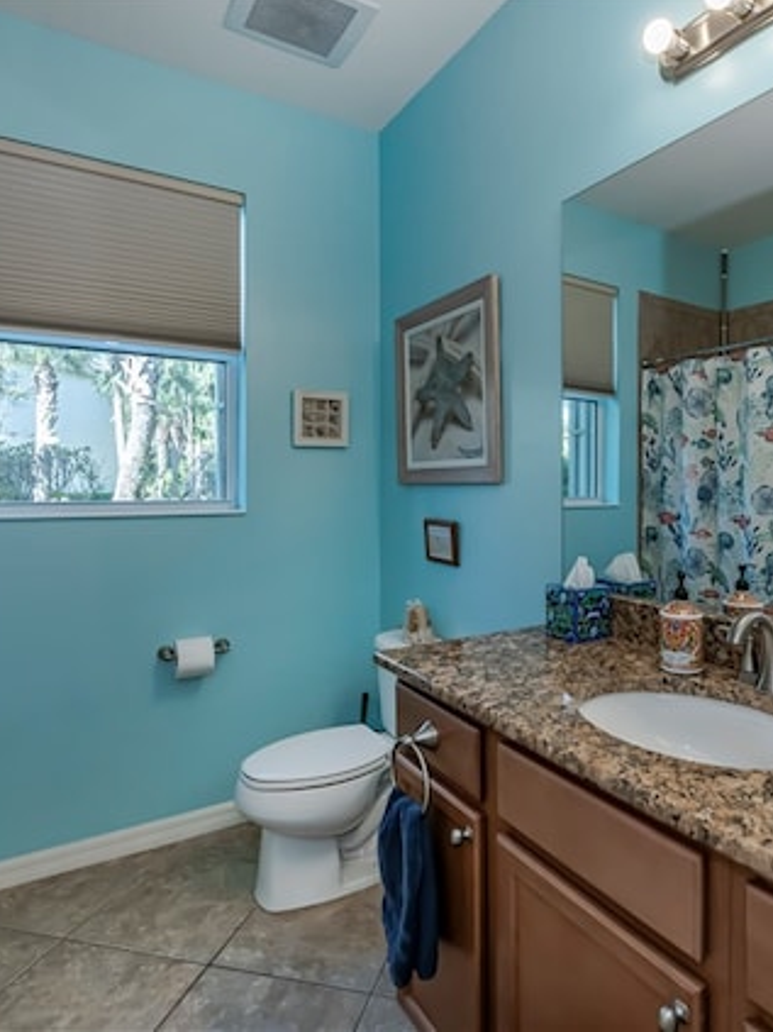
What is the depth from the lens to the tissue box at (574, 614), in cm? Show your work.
Edge pixels: (545, 613), (612, 613)
Real size parallel to the image plane ≈ 16.4 cm
Size in pixels = 612 - 545 = 67 px
Focal length ≈ 640 px
Distance from the camera = focal length · real size / size in pixels = 640 · 16.4 / 67 = 156.7 cm
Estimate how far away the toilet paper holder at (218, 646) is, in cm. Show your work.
Edge pixels: (156, 654), (232, 645)
Real size parallel to the image plane ≈ 26.2 cm
Size in pixels = √((232 - 156)² + (654 - 645)²) = 77 px
Distance from the camera = focal length · real size / size in pixels = 640 · 26.2 / 77 = 217.8 cm
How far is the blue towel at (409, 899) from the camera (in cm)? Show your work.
Edge pixels: (395, 787), (408, 985)
Real size parallel to the image plane ≈ 38.2 cm
Size in pixels = √((408 - 395)² + (985 - 787)²) = 198 px
Distance from the camera = focal length · real size / size in pixels = 640 · 38.2 / 198 = 123.5 cm
